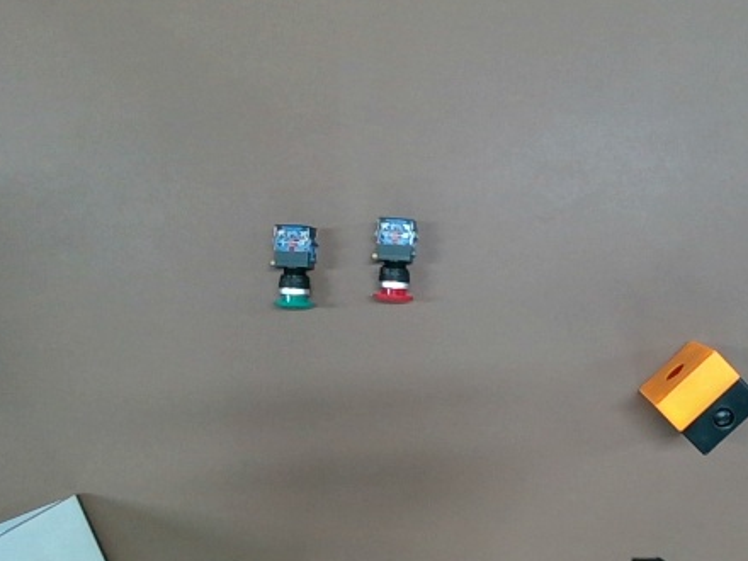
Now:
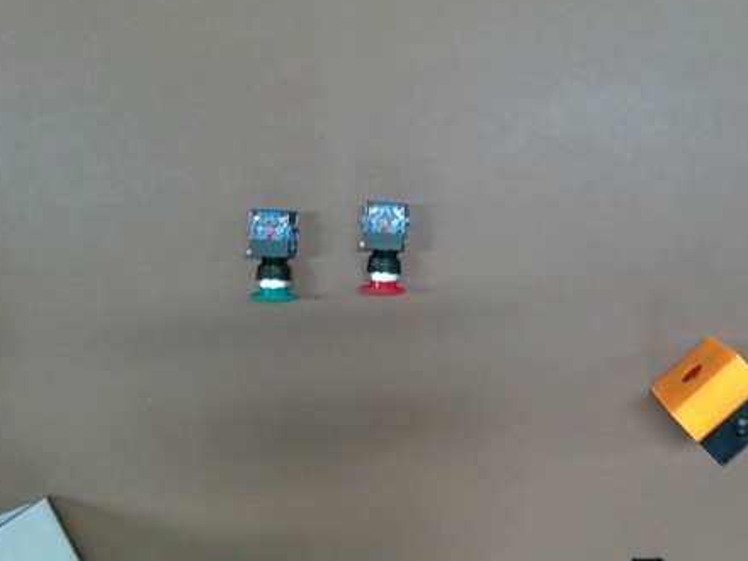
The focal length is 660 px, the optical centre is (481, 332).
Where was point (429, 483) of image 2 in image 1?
[433, 481]
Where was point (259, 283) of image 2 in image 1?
[281, 290]
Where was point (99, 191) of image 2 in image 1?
[140, 210]
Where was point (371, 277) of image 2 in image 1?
[382, 286]
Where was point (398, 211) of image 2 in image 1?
[407, 226]
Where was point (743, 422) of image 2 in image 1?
[722, 413]
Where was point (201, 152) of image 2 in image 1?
[232, 175]
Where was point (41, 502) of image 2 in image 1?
[70, 499]
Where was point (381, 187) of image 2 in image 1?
[392, 206]
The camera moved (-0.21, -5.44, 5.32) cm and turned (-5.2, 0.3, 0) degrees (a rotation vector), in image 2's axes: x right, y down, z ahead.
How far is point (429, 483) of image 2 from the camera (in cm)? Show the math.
Same point in image 1: (433, 481)
Lens distortion: small
Without the rotation = (433, 481) rotated by (5.2, -0.3, 0) degrees = (430, 419)
Disparity in y = 419 - 483 = -64 px
Pixels from centre = 419 - 332 = 87 px
Depth = (focal length * move down - pixels from centre * move ahead) / disparity = (660 * (-5.44) - 87 * 5.32) / (-64) = (-3590.4 - 462.84) / (-64) = -4053.24 / (-64) = 63.3 cm
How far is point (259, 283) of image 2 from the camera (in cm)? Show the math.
Same point in image 1: (281, 290)
Lens distortion: small
Without the rotation = (281, 290) rotated by (5.2, -0.3, 0) degrees = (275, 229)
Disparity in y = 229 - 283 = -54 px
Pixels from centre = 229 - 332 = -103 px
Depth = (focal length * move down - pixels from centre * move ahead) / disparity = (660 * (-5.44) - (-103) * 5.32) / (-54) = (-3590.4 - (-547.96)) / (-54) = -3042.44 / (-54) = 56.3 cm
